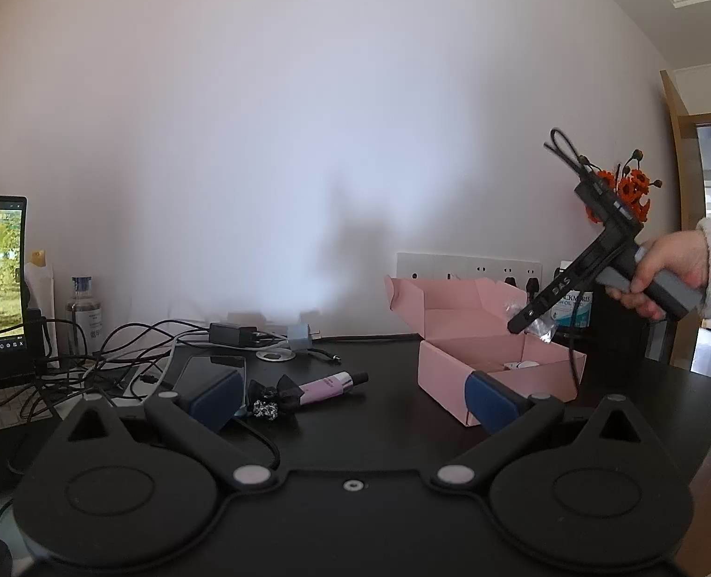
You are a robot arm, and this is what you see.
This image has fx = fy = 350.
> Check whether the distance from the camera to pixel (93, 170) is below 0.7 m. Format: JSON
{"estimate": true}
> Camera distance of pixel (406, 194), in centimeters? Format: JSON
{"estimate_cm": 67.0}
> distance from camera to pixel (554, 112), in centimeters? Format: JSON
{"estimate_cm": 78.4}
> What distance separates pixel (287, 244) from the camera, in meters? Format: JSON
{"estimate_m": 0.604}
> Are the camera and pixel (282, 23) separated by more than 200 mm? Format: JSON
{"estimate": true}
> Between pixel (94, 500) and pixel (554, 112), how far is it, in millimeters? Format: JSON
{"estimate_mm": 1106}
